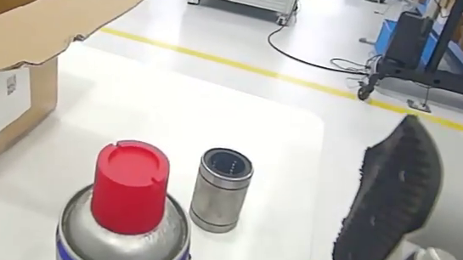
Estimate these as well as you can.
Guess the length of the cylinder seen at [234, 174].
Roughly 0.083 m.
